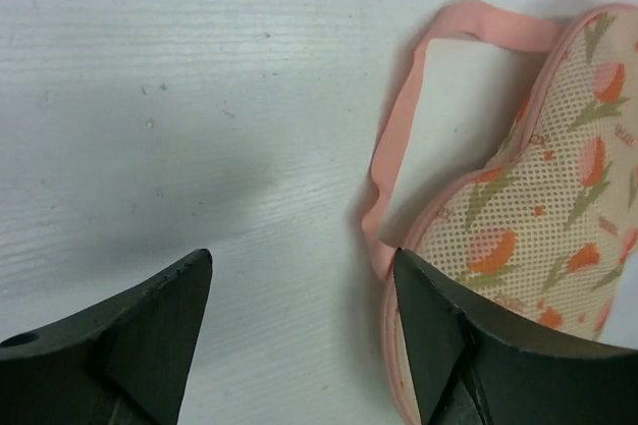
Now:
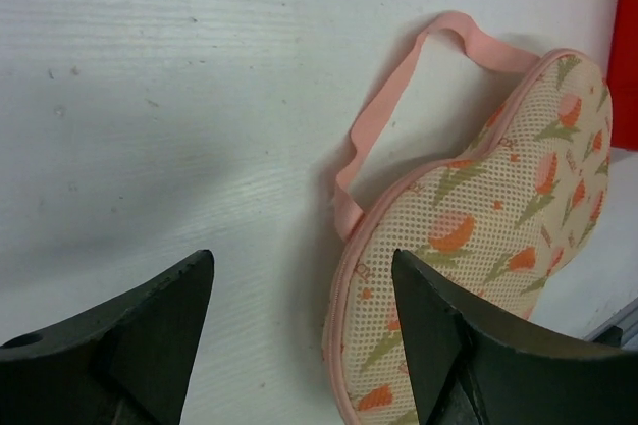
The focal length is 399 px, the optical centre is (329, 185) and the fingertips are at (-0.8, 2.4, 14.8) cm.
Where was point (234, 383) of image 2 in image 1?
[299, 384]
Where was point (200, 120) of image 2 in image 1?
[271, 130]
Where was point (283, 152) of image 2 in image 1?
[348, 159]
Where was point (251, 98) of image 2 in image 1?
[318, 107]
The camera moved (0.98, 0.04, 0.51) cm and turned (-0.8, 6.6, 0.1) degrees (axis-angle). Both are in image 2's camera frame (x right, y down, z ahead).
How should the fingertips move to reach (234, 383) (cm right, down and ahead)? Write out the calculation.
In image 1: (299, 384)
Lens distortion: small
With the camera's turn undone = (299, 384) rotated by (0.8, -6.6, -0.1) degrees = (253, 380)
Disparity in x = 253 - 234 = 19 px
Pixels from centre = 253 - 329 = -76 px
Depth = (focal length * move right - pixels from centre * move ahead) / disparity = (399 * 0.98 - (-76) * 0.51) / 19 = (391.02 - (-38.76)) / 19 = 429.78 / 19 = 22.6 cm
Right of the camera = (x - centre x) * depth / focal length = (234 - 329) * 22.6 / 399 = -5.4 cm
Down from the camera = (y - centre y) * depth / focal length = (383 - 185) * 22.6 / 399 = 11.2 cm
Offset = (right, down, depth) - fingertips = (-5.4, 11.2, 22.6) - (-0.8, 2.4, 14.8) = (-4.6, 8.8, 7.8) cm
If I closed now, would that point be between the fingertips? no
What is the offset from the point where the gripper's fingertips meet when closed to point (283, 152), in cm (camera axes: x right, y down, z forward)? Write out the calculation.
In image 1: (348, 159)
Lens distortion: small
With the camera's turn undone = (348, 159) rotated by (0.8, -6.6, -0.1) degrees = (302, 153)
Disparity in x = 302 - 283 = 19 px
Pixels from centre = 302 - 329 = -27 px
Depth = (focal length * move right - pixels from centre * move ahead) / disparity = (399 * 0.98 - (-27) * 0.51) / 19 = (391.02 - (-13.77)) / 19 = 404.79 / 19 = 21.3 cm
Right of the camera = (x - centre x) * depth / focal length = (283 - 329) * 21.3 / 399 = -2.5 cm
Down from the camera = (y - centre y) * depth / focal length = (152 - 185) * 21.3 / 399 = -1.8 cm
Offset = (right, down, depth) - fingertips = (-2.5, -1.8, 21.3) - (-0.8, 2.4, 14.8) = (-1.7, -4.2, 6.5) cm
If I closed now, would that point be between the fingertips? no
